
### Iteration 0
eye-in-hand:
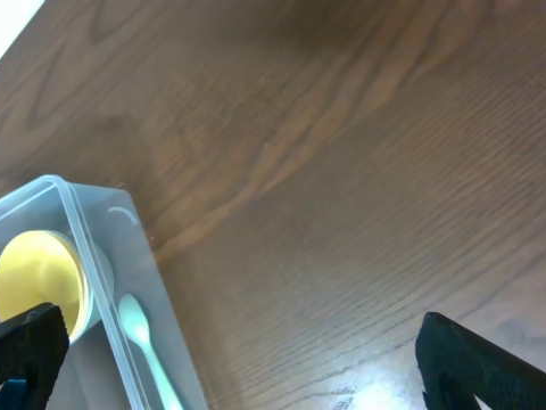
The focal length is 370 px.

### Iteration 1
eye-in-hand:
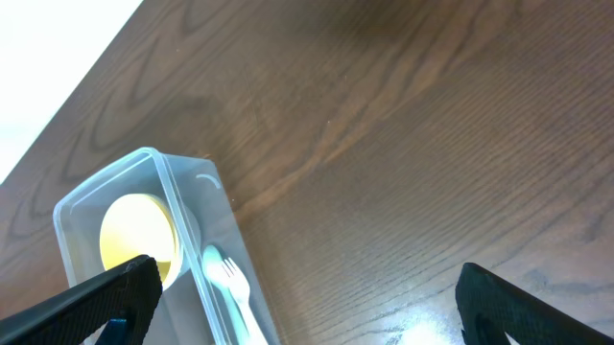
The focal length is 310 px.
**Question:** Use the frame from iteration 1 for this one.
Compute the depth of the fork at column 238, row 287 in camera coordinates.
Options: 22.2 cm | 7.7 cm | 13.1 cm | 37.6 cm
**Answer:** 37.6 cm

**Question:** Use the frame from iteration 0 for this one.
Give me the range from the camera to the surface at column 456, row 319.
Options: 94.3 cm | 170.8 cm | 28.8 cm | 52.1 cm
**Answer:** 28.8 cm

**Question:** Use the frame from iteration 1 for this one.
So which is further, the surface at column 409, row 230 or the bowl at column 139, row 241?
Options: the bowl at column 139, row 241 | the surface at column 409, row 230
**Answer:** the bowl at column 139, row 241

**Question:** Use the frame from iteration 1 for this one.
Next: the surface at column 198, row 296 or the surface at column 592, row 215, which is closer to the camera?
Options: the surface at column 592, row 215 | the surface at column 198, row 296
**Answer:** the surface at column 592, row 215

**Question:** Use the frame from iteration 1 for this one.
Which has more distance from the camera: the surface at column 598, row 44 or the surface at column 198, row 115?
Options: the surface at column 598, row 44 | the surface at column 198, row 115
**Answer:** the surface at column 198, row 115

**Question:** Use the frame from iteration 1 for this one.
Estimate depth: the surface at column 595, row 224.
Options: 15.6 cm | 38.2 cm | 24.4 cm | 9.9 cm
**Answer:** 24.4 cm

